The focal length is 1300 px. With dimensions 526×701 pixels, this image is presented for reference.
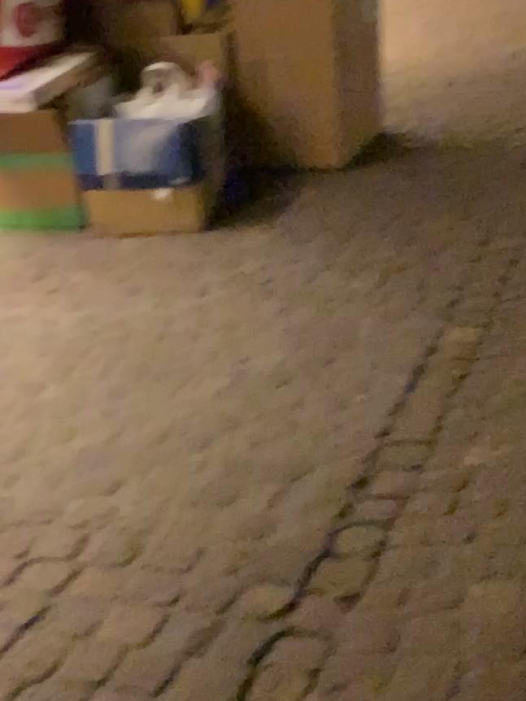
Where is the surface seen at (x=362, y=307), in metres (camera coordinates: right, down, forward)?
(0.27, -0.12, 3.52)

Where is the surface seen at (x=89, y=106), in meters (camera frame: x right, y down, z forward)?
(-0.58, -0.82, 4.36)

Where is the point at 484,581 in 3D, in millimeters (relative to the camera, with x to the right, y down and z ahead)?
(381, 397, 2235)

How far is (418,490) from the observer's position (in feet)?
8.43

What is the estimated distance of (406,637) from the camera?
84.0 inches

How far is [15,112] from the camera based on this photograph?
4263 mm

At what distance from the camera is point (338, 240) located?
13.3 ft

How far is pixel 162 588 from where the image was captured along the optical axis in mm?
2364

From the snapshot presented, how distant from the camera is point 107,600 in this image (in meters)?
2.34

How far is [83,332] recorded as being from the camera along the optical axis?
3521mm

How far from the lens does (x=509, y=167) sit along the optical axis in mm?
4560

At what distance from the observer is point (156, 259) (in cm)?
407
